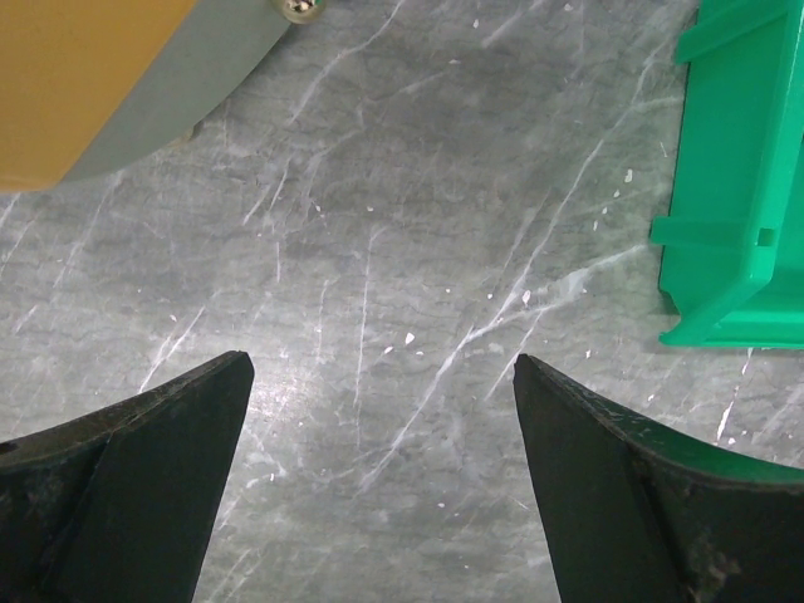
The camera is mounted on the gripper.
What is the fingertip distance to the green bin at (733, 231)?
15.2 centimeters.
